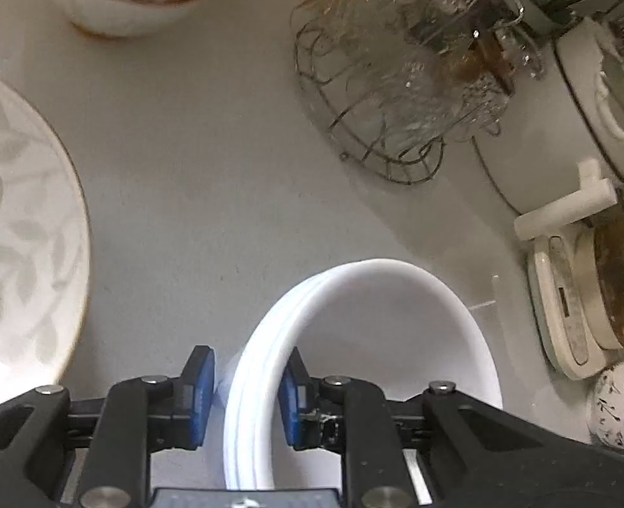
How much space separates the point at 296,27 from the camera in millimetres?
377

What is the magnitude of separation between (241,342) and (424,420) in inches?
6.82

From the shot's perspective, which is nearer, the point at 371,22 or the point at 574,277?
the point at 371,22

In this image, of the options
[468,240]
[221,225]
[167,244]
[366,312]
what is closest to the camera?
[366,312]

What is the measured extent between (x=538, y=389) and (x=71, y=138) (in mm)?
462

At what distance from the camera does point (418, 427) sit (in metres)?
0.10

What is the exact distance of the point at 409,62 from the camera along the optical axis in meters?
0.29

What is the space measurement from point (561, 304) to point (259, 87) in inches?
13.97

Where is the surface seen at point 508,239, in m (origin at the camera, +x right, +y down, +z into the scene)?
(0.207, -0.014, 0.471)

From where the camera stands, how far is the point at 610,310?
44.5 cm

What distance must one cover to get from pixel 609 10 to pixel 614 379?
44.7 centimetres

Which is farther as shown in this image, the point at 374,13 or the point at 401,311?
the point at 374,13

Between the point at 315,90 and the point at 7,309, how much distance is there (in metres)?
0.27

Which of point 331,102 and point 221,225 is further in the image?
point 331,102

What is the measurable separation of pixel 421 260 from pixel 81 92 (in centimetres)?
27.3

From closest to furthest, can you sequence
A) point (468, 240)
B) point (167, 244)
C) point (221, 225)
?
point (167, 244), point (221, 225), point (468, 240)

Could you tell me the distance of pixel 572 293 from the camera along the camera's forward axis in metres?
0.46

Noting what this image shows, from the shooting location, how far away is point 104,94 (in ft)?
0.83

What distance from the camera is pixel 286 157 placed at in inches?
12.65

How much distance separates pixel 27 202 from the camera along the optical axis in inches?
6.99

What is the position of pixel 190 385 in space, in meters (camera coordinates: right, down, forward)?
(-0.029, 0.032, 0.109)

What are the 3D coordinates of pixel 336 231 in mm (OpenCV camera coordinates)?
(17, -15, 327)

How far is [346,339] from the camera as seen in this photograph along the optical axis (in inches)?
7.10
